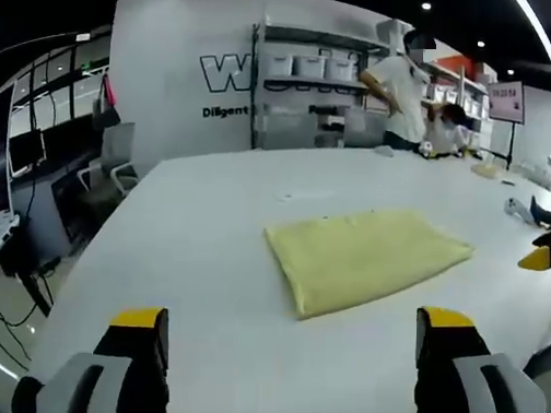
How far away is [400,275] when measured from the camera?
0.986ft

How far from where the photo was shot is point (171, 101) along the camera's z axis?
2282 mm

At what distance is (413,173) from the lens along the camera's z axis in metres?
0.816

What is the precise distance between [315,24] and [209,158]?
2.611m

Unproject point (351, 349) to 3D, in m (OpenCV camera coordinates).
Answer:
(0.080, 0.154, 0.207)

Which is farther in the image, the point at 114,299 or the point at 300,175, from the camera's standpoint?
the point at 300,175

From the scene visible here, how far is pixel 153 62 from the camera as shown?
1916mm

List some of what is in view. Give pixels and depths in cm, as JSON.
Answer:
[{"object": "pale yellow folded cloth garment", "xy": [364, 257], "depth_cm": 35.2}, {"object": "white tabletop", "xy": [187, 232], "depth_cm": 43.8}]

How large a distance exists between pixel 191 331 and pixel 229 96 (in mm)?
2682

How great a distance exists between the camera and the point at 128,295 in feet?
0.894

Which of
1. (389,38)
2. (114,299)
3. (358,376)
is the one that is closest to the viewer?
(358,376)

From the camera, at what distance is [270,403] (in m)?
0.156

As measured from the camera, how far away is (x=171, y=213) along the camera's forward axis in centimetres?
51.2

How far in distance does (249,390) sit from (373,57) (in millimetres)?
3588

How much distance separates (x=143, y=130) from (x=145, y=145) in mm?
179

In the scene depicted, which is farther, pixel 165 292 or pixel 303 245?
pixel 303 245

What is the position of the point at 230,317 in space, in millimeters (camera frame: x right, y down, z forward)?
(-57, 134, 256)

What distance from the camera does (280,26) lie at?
1.735m
